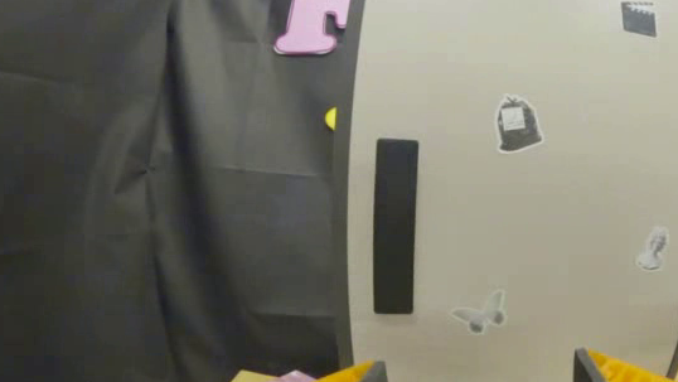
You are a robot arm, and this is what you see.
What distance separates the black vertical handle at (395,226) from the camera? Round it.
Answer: Roughly 38 centimetres.
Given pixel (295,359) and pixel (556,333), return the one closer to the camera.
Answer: Pixel (556,333).
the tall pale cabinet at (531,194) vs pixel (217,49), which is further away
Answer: Pixel (217,49).
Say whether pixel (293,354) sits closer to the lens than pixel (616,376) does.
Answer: No.
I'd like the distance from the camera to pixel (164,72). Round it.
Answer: Roughly 114 centimetres.
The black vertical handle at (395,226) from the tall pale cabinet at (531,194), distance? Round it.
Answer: Roughly 14 centimetres.
